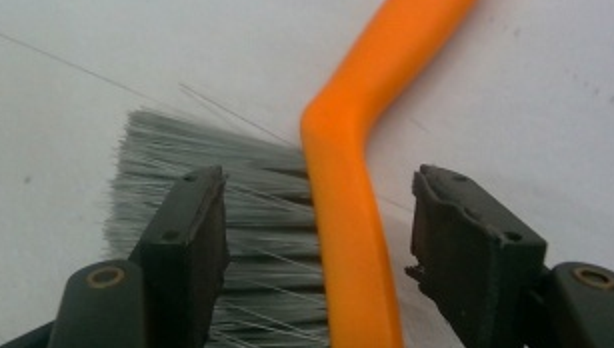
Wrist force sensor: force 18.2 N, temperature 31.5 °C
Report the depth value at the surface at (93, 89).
Its depth is about 16.5 cm.
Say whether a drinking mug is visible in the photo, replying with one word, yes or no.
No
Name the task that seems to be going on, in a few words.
Picking up a brush
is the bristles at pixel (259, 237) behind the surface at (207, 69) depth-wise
No.
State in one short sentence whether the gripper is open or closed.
The gripper is open.
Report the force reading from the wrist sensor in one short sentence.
The wrist sensor reads a force of 18.2 N.
